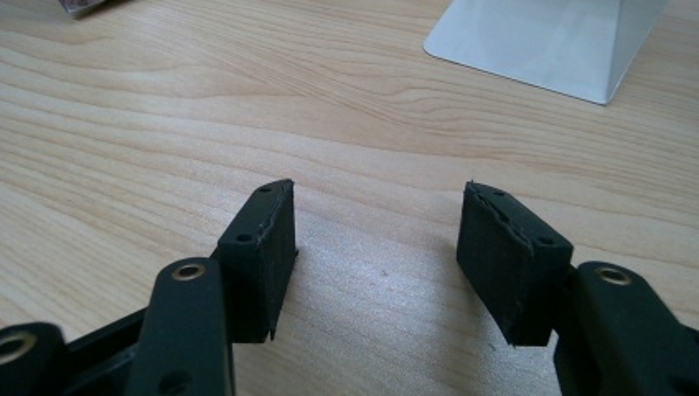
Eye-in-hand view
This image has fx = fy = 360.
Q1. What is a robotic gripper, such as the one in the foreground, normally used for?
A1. Grasping and holding objects.

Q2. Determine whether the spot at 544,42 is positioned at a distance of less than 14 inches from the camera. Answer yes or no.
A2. Yes

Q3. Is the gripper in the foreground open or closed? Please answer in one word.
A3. Open

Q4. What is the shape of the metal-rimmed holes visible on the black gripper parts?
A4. The metal-rimmed holes are round.

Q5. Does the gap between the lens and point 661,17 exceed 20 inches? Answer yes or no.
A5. No

